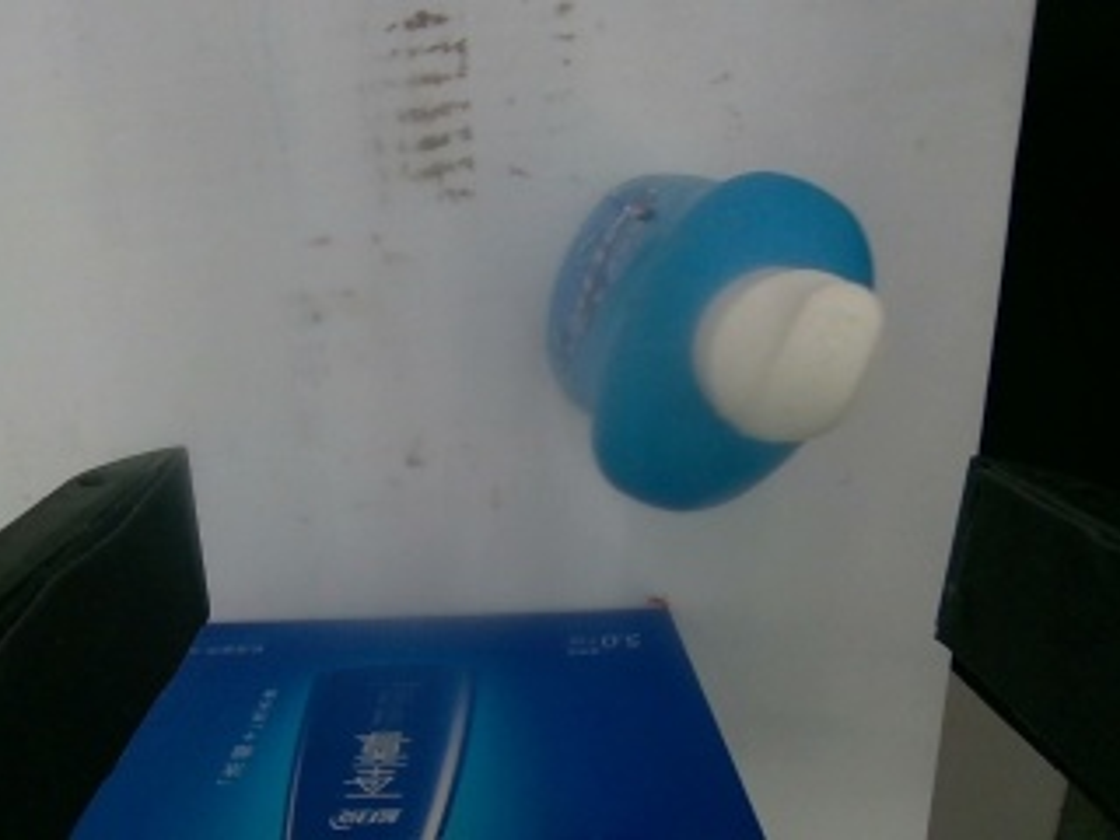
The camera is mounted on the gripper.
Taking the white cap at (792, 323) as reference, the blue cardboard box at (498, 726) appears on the left side in the photo.
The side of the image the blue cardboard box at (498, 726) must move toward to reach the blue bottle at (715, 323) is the right.
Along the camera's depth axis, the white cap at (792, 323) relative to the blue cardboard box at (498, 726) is closer.
